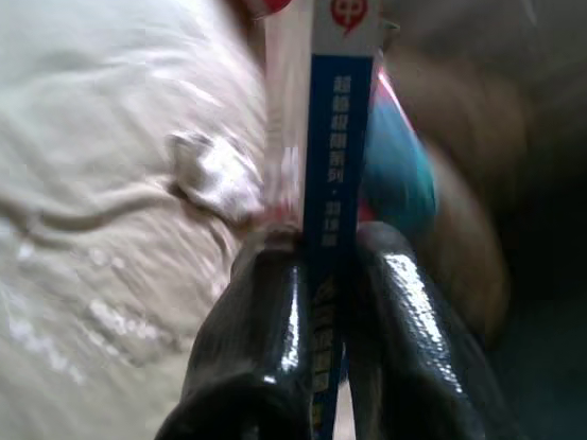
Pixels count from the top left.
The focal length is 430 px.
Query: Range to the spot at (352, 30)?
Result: 2.7 inches
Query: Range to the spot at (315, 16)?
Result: 2.7 inches
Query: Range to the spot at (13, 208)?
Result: 12.2 inches
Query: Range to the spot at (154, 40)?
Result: 22.2 inches
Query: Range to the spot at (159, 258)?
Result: 16.3 inches
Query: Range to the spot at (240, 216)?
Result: 21.7 inches
